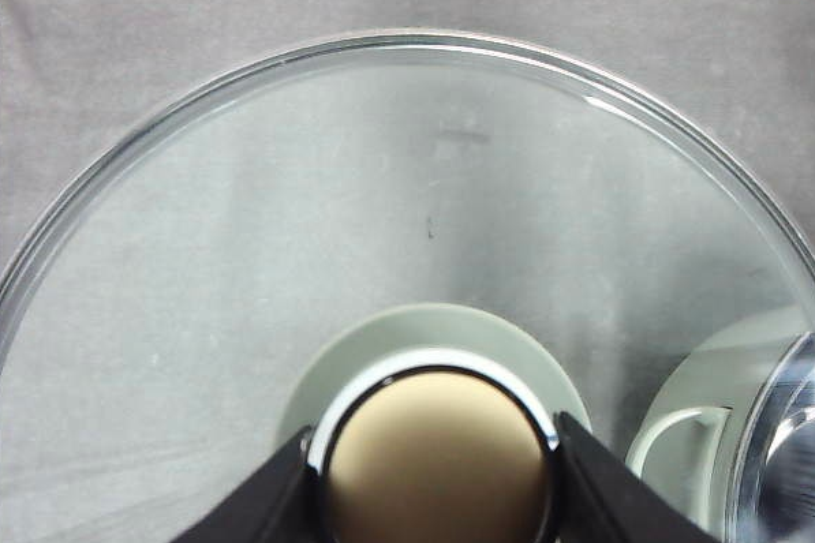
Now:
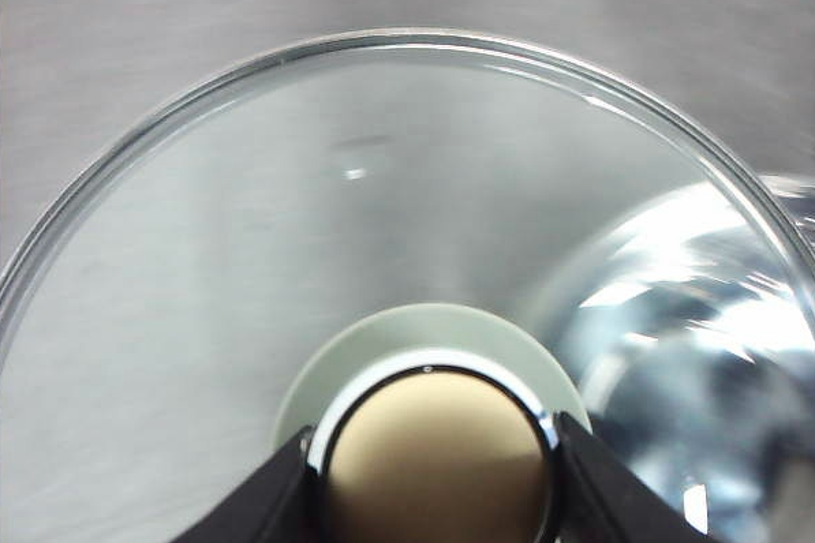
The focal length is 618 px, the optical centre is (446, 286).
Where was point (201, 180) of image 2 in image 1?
[383, 184]
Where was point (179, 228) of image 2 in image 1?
[357, 226]
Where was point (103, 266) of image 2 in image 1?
[282, 250]
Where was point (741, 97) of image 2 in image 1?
out of view
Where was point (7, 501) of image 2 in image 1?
[161, 457]
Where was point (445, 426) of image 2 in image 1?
moved
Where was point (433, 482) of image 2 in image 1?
moved
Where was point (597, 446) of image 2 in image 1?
on the gripper
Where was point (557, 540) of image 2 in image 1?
on the gripper
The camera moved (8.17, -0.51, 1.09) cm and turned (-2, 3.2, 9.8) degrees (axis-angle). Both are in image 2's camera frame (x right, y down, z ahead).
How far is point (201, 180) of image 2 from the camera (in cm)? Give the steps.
Same point in image 1: (383, 184)
Lens distortion: small
With the camera's turn undone = (383, 184) rotated by (2, -3.2, -9.8) degrees = (329, 176)
Shift in x = 329 - 201 = 128 px
Pixels from centre = 329 - 446 = -117 px
Depth = (focal length * move right - pixels from centre * move ahead) / shift = (618 * 8.17 - (-117) * 1.09) / 128 = (5049.06 - (-127.53)) / 128 = 5176.59 / 128 = 40.4 cm
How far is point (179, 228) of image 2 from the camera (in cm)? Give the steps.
Same point in image 1: (357, 226)
Lens distortion: small
With the camera's turn undone = (357, 226) rotated by (2, -3.2, -9.8) degrees = (310, 223)
Shift in x = 310 - 179 = 131 px
Pixels from centre = 310 - 446 = -136 px
Depth = (focal length * move right - pixels from centre * move ahead) / shift = (618 * 8.17 - (-136) * 1.09) / 131 = (5049.06 - (-148.24)) / 131 = 5197.3 / 131 = 39.7 cm
